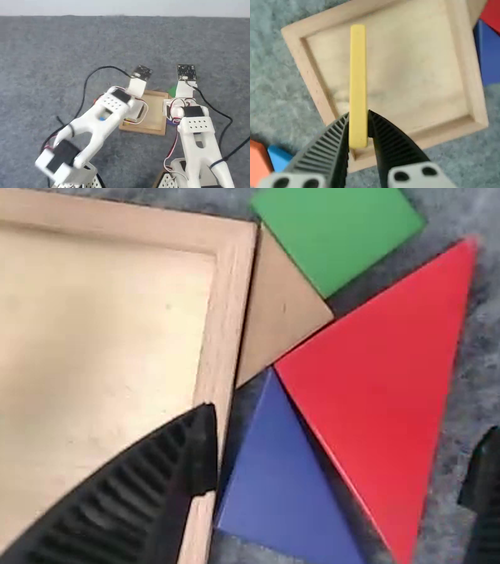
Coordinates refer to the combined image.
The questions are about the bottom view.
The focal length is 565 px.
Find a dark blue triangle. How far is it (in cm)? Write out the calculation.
Position in the image: (284, 486)
Edges: (215, 524), (327, 472)
Apparent size = √((327 − 215)² + (524 − 472)²) = 123 px
Real size ≈ 3.5 cm
Distance = focal length × real size / apparent size = 565 × 3.5 / 123 = 16.1 cm
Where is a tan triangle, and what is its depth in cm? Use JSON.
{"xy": [278, 301], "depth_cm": 16.5}
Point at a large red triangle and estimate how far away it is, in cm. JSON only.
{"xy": [385, 397], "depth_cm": 15.8}
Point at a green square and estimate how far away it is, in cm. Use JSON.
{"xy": [337, 212], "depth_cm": 16.1}
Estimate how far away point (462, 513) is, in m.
0.165
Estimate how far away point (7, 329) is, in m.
0.173
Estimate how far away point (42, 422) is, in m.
0.172
